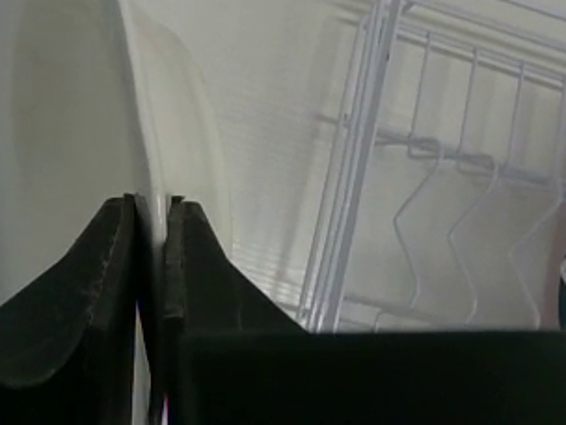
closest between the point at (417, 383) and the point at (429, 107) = point at (417, 383)
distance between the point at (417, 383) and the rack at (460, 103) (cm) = 44
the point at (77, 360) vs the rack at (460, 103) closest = point at (77, 360)
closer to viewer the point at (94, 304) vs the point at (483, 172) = point at (94, 304)
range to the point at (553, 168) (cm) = 47
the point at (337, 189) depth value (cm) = 43
